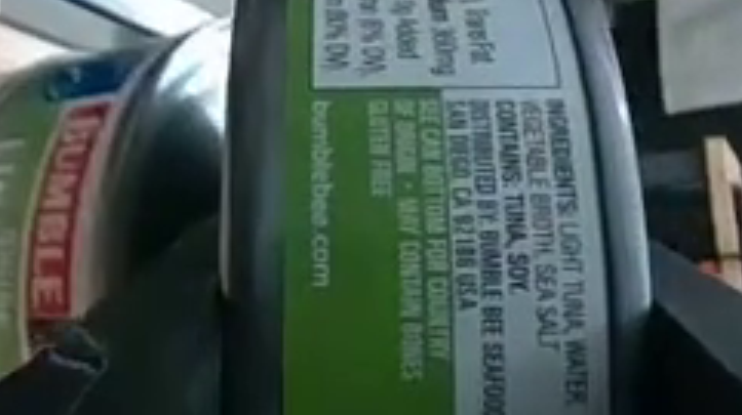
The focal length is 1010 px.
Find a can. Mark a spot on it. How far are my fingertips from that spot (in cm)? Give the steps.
Where the fingertips would meet: pixel (422, 252), depth ≈ 10.9 cm
Can: pixel (435, 222), depth ≈ 8.2 cm
Ahead = object depth - fingertip depth = 8.2 - 10.9 = -2.7 cm
Right of the fingertips ≈ -0.1 cm
Down from the fingertips ≈ -0.7 cm
Straight-line distance = √(ahead² + right² + down²) = √((-2.7)² + (-0.1)² + (-0.7)²) = 2.8 cm
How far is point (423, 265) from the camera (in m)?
0.08
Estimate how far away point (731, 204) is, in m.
2.51
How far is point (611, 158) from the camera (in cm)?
8.6
